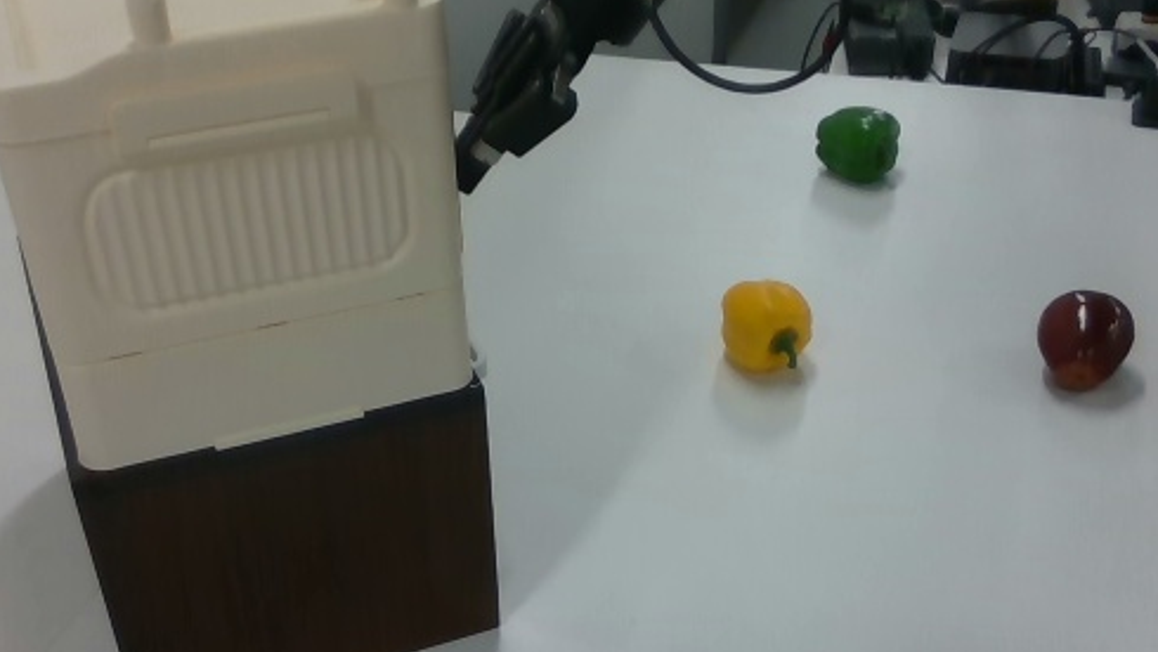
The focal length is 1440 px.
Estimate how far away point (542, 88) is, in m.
0.810
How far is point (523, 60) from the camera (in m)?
0.843
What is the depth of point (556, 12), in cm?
84.5
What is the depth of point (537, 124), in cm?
83.3
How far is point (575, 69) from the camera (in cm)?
82.8
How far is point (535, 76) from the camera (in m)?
0.839
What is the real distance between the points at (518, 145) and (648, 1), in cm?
11.1
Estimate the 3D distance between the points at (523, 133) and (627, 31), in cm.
8.4
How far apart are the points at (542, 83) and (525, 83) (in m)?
0.040
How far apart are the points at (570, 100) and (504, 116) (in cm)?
4.3
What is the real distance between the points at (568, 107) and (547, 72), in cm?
2.9
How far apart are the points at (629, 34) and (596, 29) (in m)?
0.024
